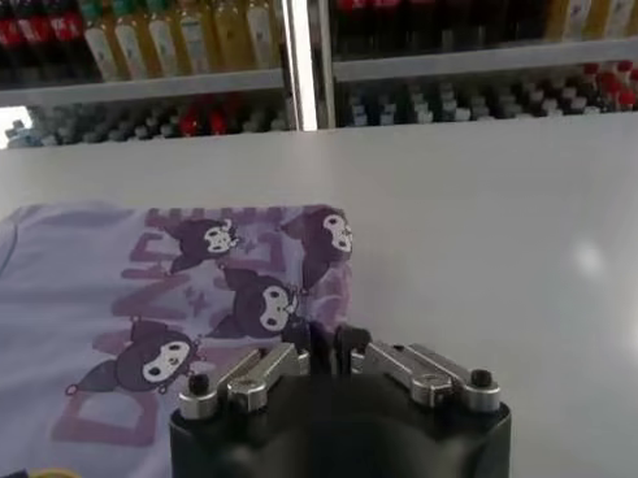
The point at (x=422, y=87) sits 112 centimetres from the camera.
The distance from the camera to the point at (x=420, y=95) is 106 centimetres.
The segment joining the point at (x=420, y=95) and the point at (x=378, y=83) has a length of 14 centimetres.
Looking through the camera, the point at (x=542, y=214) is about 29 centimetres away.
